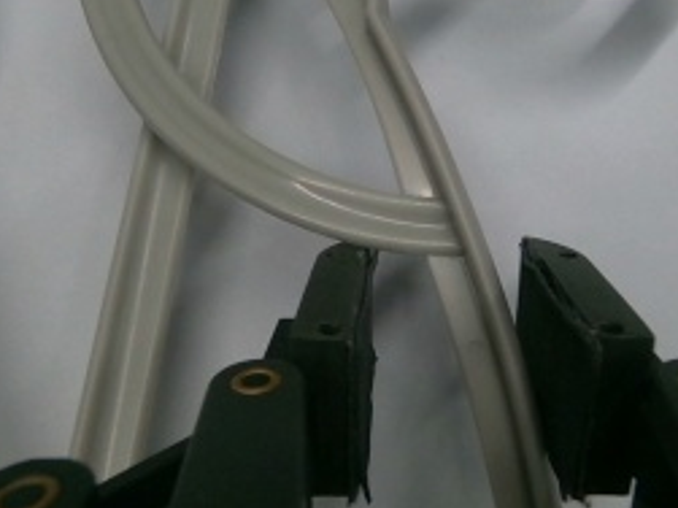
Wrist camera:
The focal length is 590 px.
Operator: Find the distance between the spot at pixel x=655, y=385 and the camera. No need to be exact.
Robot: around 65 mm
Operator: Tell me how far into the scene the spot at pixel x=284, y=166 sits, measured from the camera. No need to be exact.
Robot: around 94 mm
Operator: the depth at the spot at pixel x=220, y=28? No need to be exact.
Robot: around 117 mm
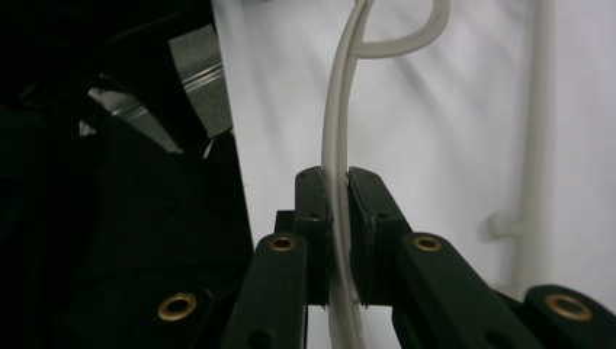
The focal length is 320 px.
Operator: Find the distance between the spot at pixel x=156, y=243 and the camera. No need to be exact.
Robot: around 277 mm
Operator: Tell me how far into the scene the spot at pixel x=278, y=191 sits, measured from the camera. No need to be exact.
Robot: around 235 mm
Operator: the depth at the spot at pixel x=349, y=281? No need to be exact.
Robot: around 83 mm
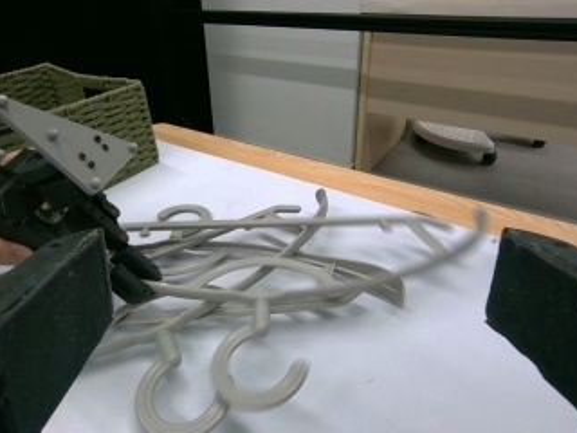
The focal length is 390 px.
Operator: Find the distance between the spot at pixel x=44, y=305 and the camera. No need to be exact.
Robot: around 64 mm
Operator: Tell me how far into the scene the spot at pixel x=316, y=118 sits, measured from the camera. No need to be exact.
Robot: around 1614 mm
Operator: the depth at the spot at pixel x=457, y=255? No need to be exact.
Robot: around 385 mm
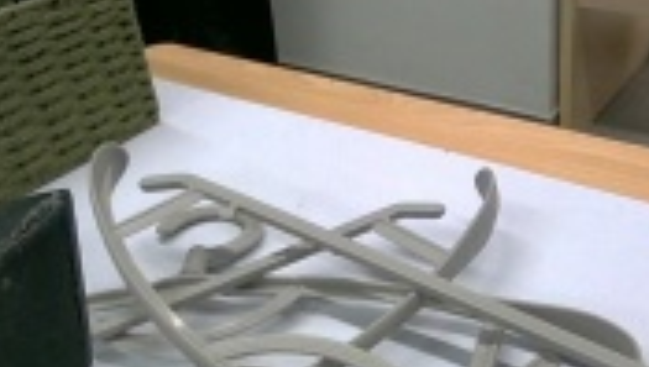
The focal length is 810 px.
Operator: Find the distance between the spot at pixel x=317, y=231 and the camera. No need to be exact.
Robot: around 411 mm
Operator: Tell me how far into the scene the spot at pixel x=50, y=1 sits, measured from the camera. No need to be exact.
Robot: around 531 mm
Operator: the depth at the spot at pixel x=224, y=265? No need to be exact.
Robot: around 450 mm
